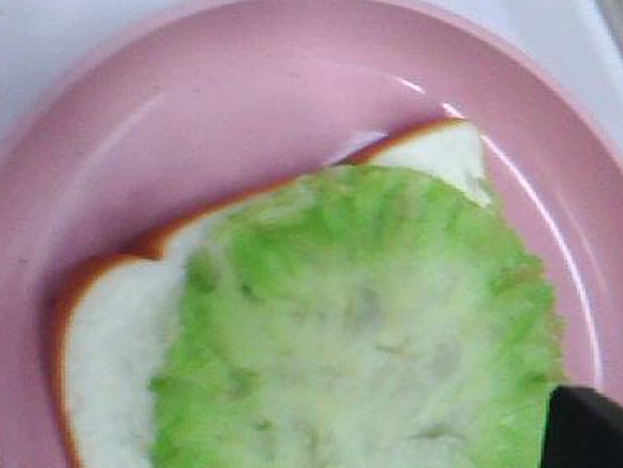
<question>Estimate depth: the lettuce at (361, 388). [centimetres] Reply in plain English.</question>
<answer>Looks like 20.5cm.</answer>
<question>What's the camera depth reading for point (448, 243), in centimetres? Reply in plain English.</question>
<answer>Roughly 21.7cm.</answer>
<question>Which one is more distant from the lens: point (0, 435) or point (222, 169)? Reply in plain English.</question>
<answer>The farther one is point (222, 169).</answer>
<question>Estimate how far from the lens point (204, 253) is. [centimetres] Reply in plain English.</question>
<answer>Looks like 19.5cm.</answer>
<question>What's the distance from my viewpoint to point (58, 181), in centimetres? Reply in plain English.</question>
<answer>Maybe 19.9cm.</answer>
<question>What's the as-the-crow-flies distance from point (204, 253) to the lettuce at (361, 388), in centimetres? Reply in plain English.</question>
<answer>Around 5.2cm.</answer>
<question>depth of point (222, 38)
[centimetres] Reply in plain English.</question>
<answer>Around 20.7cm.</answer>
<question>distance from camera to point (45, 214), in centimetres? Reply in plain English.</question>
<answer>The camera is 19.9cm from point (45, 214).</answer>
